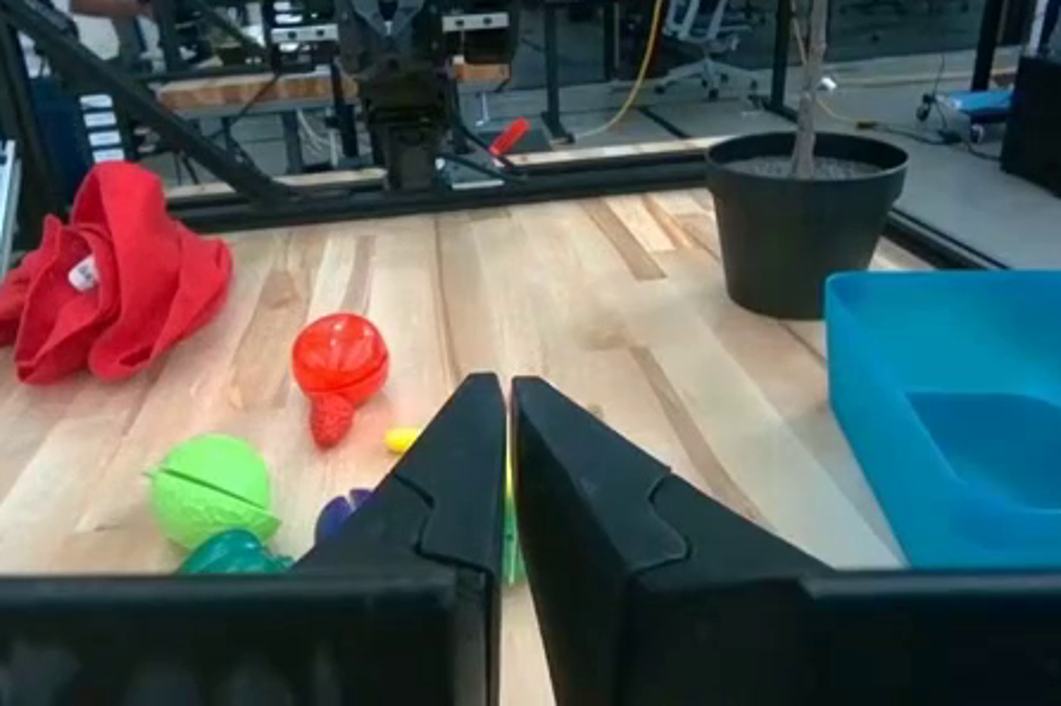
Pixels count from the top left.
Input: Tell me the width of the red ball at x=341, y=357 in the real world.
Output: The breadth of the red ball at x=341, y=357 is about 5.3 centimetres.
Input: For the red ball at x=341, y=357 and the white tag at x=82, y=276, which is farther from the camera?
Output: Out of the red ball at x=341, y=357 and the white tag at x=82, y=276, the one further from the camera is the white tag.
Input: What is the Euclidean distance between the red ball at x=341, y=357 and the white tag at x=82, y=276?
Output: The direct distance between the red ball at x=341, y=357 and the white tag at x=82, y=276 works out to 19.1 centimetres.
